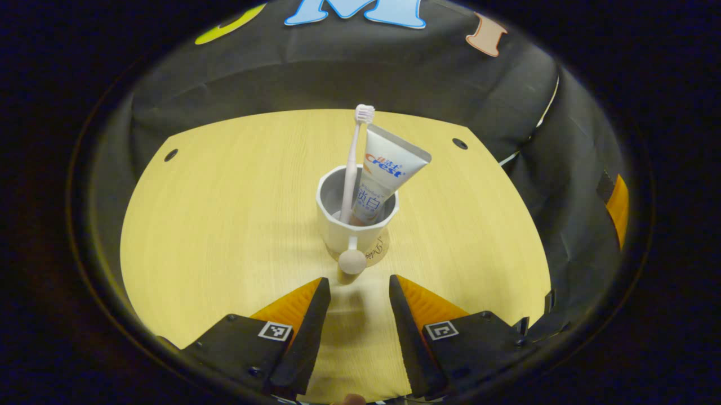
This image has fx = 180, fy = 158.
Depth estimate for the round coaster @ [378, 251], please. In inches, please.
Looking through the camera, the round coaster @ [378, 251] is about 10.6 inches away.

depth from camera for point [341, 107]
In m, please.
In camera coordinates, point [341, 107] has a depth of 0.498 metres.

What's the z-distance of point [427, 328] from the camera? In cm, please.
Point [427, 328] appears at a camera distance of 6.6 centimetres.

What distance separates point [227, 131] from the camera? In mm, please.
The distance between the lens and point [227, 131] is 381 millimetres.

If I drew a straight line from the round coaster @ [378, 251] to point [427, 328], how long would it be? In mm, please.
The direct distance between the round coaster @ [378, 251] and point [427, 328] works out to 203 millimetres.

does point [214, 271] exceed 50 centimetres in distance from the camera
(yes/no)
no

